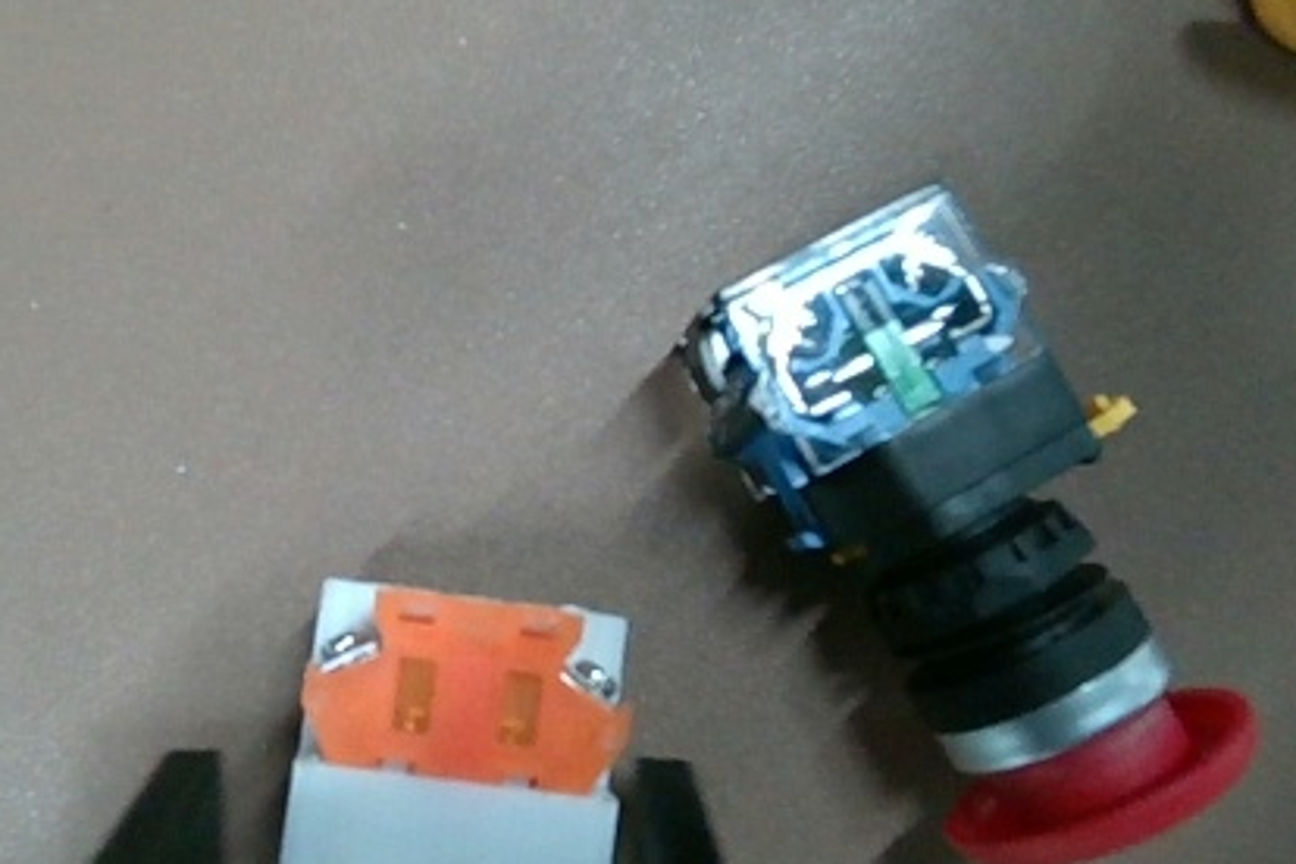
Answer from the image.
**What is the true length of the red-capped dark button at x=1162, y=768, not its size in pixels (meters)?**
Probably 0.036 m.

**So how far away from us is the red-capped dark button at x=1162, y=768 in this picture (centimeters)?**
The red-capped dark button at x=1162, y=768 sits about 13.7 cm away.

